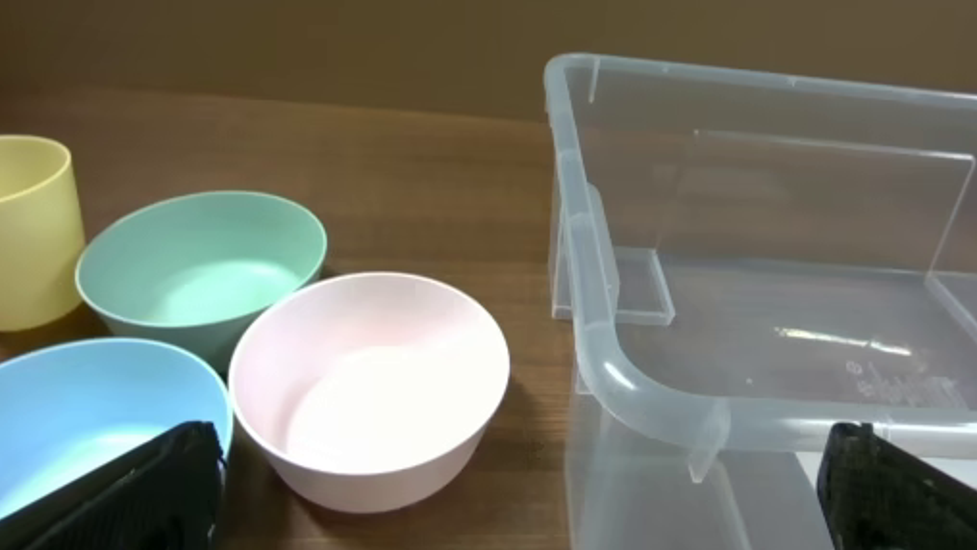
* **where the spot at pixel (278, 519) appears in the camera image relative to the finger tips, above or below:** below
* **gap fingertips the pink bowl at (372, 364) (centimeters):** 24.3
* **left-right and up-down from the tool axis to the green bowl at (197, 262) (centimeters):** left by 19.6 and down by 10.8
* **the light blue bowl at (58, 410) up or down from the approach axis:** down
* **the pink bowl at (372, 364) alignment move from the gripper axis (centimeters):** left by 7.8 and down by 13.1
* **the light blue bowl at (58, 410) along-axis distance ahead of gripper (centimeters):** 13.0
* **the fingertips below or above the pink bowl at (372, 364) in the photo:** below
